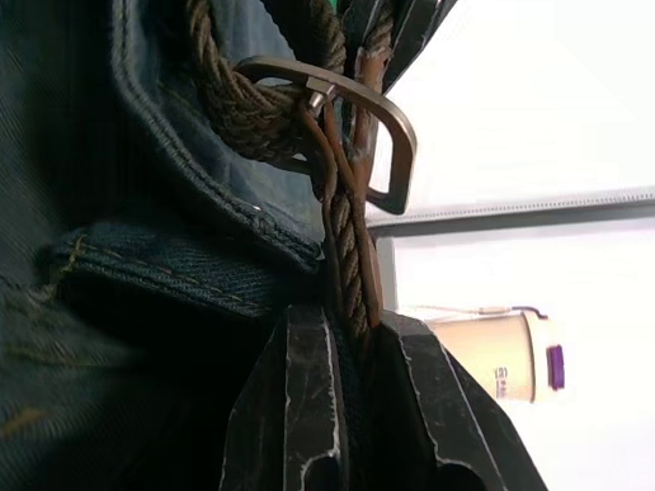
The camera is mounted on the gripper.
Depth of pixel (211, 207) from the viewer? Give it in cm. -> 10.1cm.
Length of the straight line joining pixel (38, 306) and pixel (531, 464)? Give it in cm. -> 8.4cm.
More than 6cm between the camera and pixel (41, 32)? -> Yes.
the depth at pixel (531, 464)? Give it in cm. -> 6.1cm.
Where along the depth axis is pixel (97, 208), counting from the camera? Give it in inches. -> 4.0in.
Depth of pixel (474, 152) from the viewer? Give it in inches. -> 32.0in.
